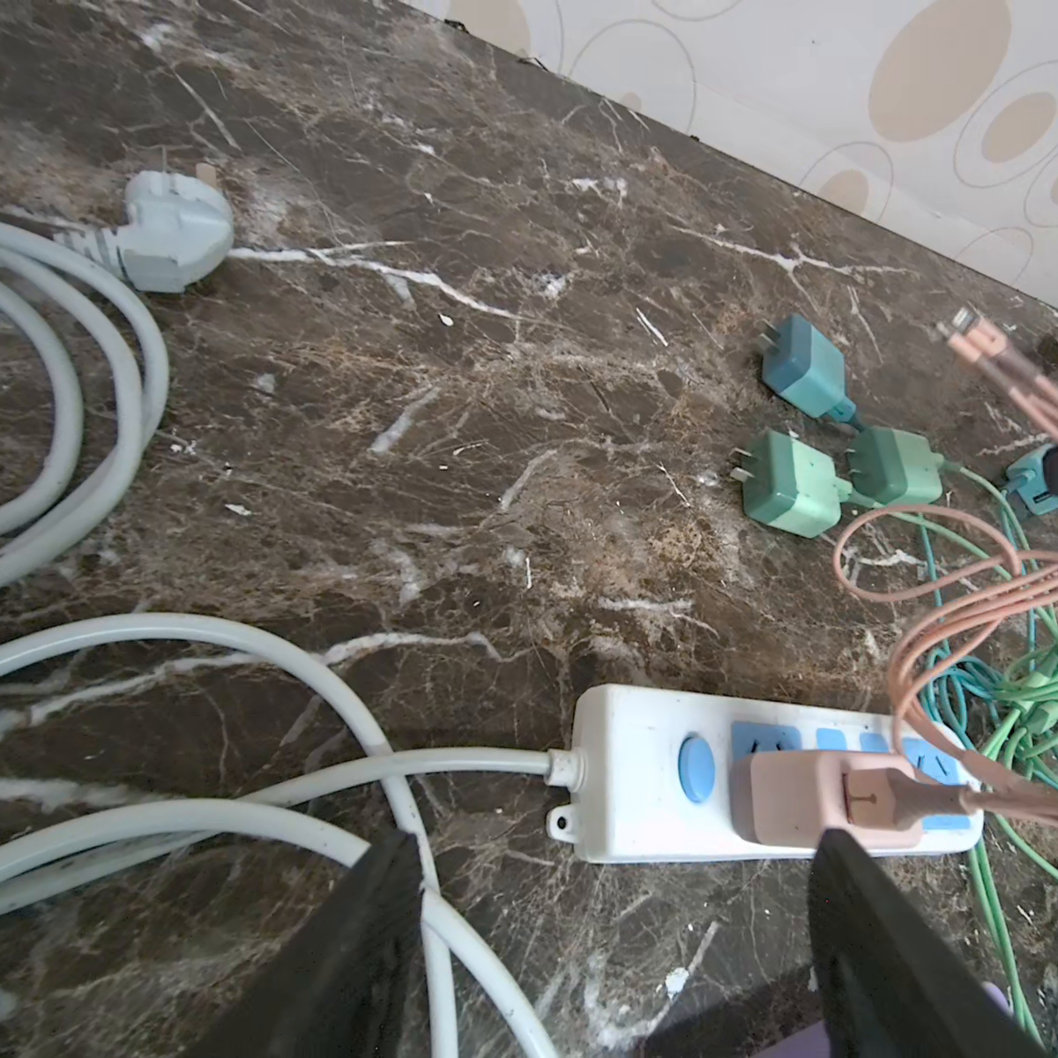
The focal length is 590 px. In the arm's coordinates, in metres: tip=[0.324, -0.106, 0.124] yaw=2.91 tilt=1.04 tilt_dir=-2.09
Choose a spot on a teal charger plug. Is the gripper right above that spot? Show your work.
Teal charger plug: at (803, 371)
Spot straight below the gripper: (442, 879)
Error right in the image ≈ 0.166 m
Error up in the image ≈ 0.237 m
Image right, in the arm's axes = (cos(yaw), sin(yaw)) = (cos(2.91), sin(2.91)) = (-0.973, 0.230)
Image up, in the arm's axes = (-sin(yaw), cos(yaw)) = (-0.230, -0.973)
Move = error right · image right + error up · image up = 0.166 · (-0.973, 0.230) + 0.237 · (-0.230, -0.973) = (-0.216, -0.192) m
Goal = tip + move = (0.324, -0.106) + (-0.216, -0.192) = (0.108, -0.298) m
Distance to move = √((-0.216)² + (-0.192)²) = 0.289 m
Lined up (within 0.02 m)? 0.289 ≥ 0.02, so no
